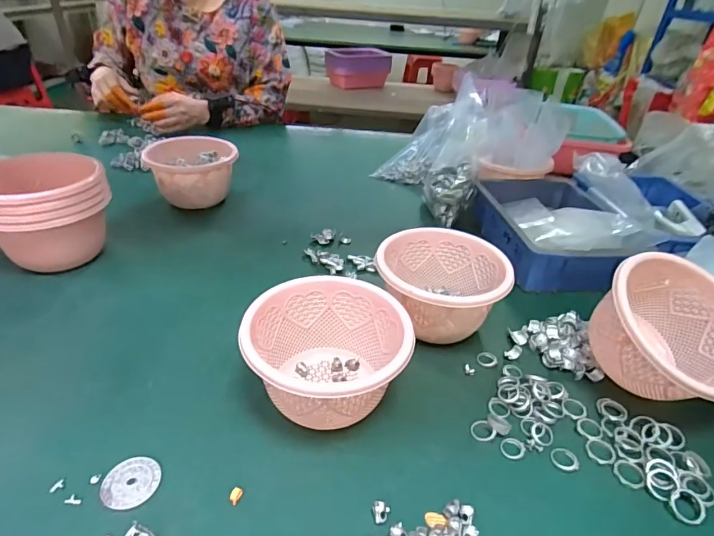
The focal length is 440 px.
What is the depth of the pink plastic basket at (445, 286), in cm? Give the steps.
Edge pixels: (379, 275), (515, 275)
Physical span ~ 16.2 cm
Span in the image = 515 - 379 = 136 px
Depth = focal length * physical span / span in the image = 440 * 16.2 / 136 = 52.4 cm
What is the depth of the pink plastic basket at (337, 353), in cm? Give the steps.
Edge pixels: (237, 340), (416, 340)
Physical span ~ 17.1 cm
Span in the image = 416 - 237 = 179 px
Depth = focal length * physical span / span in the image = 440 * 17.1 / 179 = 42.0 cm
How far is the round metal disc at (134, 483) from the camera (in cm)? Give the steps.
Edge pixels: (100, 483), (160, 483)
Physical span ~ 4.8 cm
Span in the image = 160 - 100 = 60 px
Depth = focal length * physical span / span in the image = 440 * 4.8 / 60 = 35.2 cm
